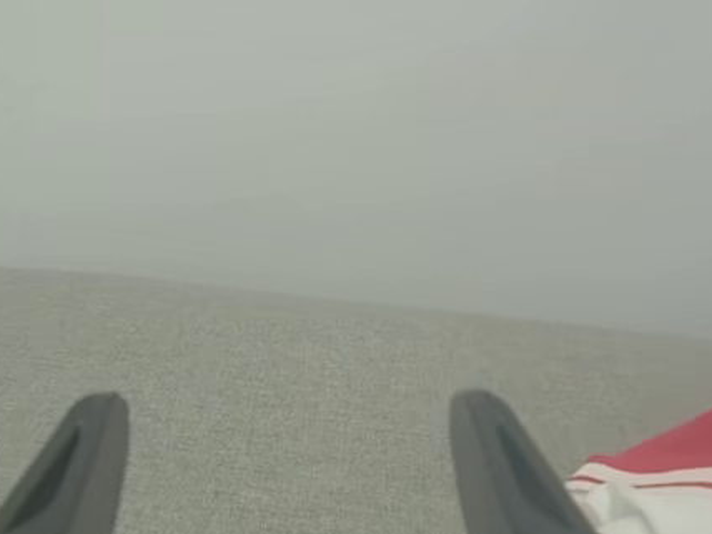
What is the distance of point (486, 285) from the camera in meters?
0.65

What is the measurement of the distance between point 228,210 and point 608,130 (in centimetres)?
28.7

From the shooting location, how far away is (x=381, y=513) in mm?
284

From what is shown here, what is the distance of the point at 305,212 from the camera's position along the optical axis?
0.65 metres

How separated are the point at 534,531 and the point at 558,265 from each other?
0.58 meters

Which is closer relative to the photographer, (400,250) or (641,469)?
(641,469)

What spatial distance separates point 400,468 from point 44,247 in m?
0.48

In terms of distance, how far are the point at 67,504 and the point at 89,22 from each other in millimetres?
587

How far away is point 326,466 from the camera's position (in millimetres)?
306

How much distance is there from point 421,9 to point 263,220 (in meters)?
0.19

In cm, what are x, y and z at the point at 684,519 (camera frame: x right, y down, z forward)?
(8.7, 6.7, 21.4)

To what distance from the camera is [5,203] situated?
2.200 feet

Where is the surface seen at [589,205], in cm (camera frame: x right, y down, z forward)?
(17.3, -4.4, 62.3)

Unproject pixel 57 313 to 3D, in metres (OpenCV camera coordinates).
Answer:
(-0.155, 0.024, 0.419)

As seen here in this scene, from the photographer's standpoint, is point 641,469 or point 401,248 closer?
point 641,469

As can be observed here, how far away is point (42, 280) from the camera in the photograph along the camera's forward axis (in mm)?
468

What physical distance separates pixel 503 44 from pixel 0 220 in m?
0.42

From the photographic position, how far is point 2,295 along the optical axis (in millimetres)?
440

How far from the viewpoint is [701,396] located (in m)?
0.38

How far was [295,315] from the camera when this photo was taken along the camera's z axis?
0.43 metres
